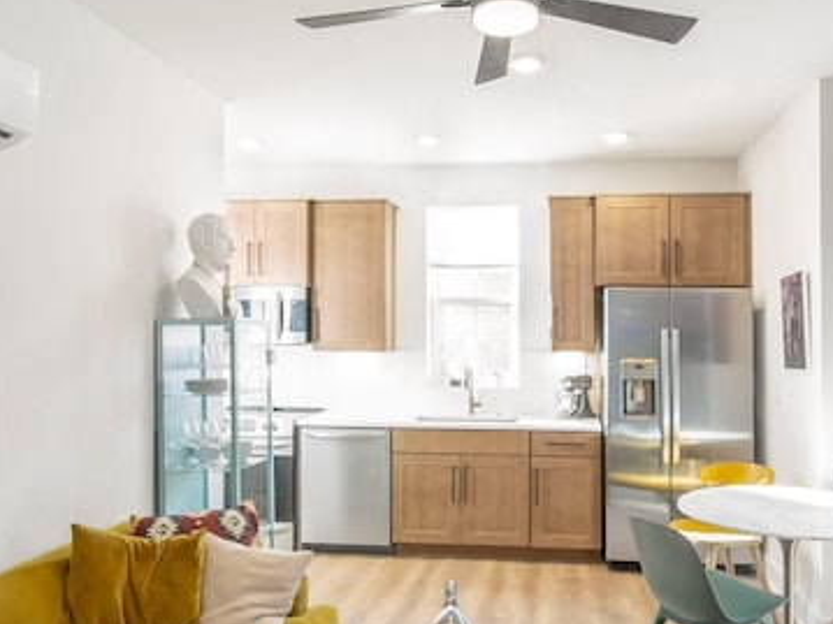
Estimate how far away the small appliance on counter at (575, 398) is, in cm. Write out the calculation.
Endpoints: (577, 374), (577, 418)
True size ≈ 29.9 cm
Apparent size = 418 - 374 = 44 px
Focal length ≈ 850 px
Distance = focal length · true size / apparent size = 850 · 29.9 / 44 = 577.6 cm
